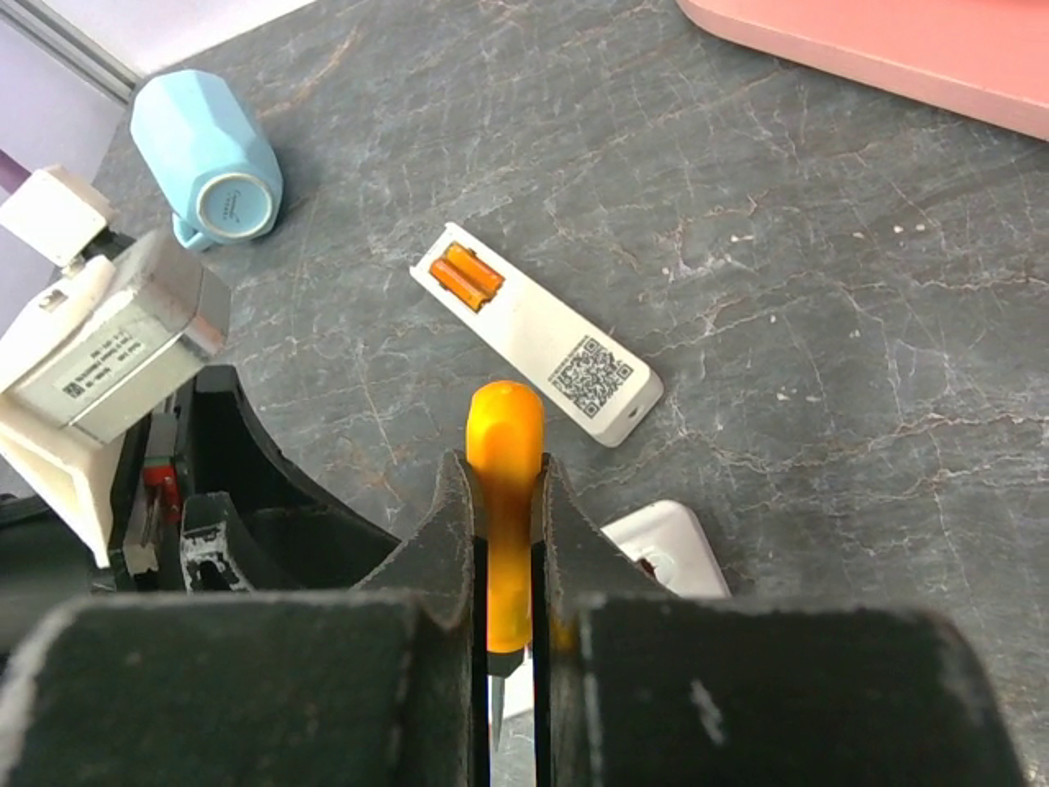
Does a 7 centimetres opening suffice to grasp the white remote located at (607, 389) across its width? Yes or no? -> yes
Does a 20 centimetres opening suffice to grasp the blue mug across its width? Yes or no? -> yes
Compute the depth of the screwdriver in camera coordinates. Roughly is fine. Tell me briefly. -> It's roughly 13 centimetres from the lens.
